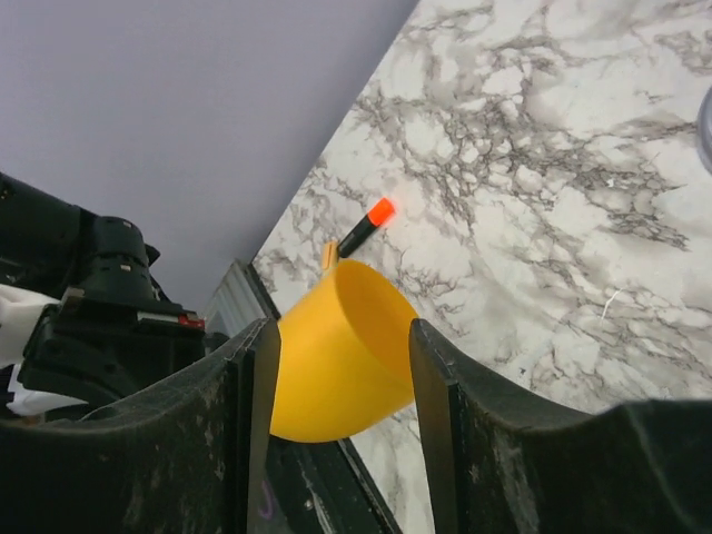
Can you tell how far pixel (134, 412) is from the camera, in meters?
0.070 meters
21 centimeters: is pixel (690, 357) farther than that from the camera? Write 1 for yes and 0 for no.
1
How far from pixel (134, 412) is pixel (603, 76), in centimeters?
52.0 centimeters
